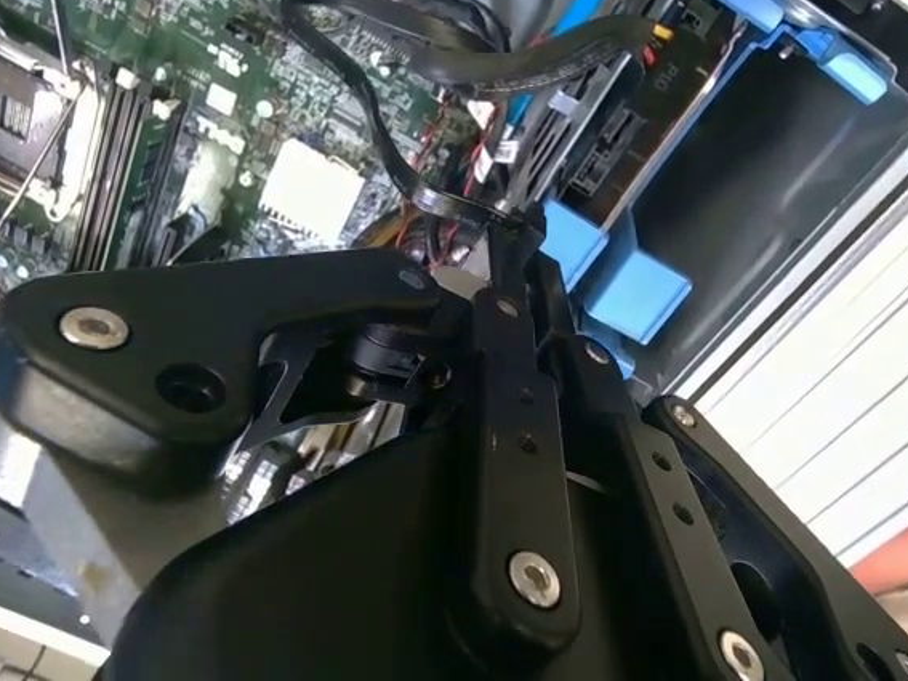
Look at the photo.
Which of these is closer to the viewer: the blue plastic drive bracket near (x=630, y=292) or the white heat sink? The blue plastic drive bracket, it seems.
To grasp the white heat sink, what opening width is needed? That'd be about 4.6 cm.
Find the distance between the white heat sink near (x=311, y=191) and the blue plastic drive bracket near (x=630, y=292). approx 20.1 cm
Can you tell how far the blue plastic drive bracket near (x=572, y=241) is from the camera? 18.7 cm.
